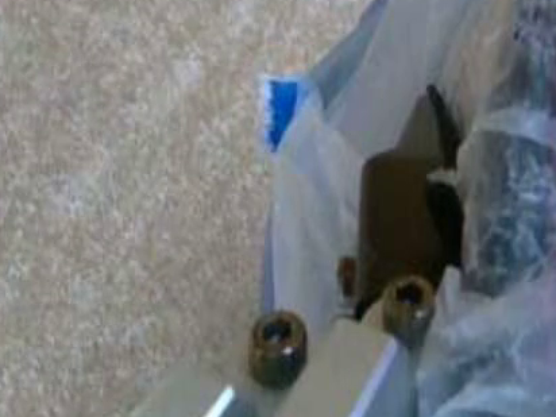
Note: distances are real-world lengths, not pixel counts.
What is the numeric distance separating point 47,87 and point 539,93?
37.9cm

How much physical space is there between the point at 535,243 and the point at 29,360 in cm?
33.7

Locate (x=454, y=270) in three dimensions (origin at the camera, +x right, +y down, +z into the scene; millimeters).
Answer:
(28, 8, 104)

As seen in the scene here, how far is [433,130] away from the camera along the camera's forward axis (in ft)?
0.43

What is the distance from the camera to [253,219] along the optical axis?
416mm

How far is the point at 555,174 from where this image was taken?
0.10 metres

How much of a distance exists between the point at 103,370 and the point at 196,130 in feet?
0.40

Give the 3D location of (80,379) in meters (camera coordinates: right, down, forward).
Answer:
(-0.104, 0.069, 0.381)

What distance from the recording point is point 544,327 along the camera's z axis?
0.09 metres

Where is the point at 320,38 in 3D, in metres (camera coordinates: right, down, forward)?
(0.030, -0.089, 0.460)

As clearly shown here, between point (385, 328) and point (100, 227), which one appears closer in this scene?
point (385, 328)

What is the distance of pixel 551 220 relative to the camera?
0.10 m

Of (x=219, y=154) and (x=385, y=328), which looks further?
(x=219, y=154)

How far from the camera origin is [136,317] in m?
0.39

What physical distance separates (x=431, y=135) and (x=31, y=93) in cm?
34.9

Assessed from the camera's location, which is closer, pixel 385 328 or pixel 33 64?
pixel 385 328

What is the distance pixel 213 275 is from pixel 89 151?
95mm

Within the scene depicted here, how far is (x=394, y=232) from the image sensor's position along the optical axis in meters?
0.12

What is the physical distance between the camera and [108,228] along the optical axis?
407 millimetres

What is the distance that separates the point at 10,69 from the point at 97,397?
16.5cm

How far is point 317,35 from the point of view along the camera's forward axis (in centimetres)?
46.0
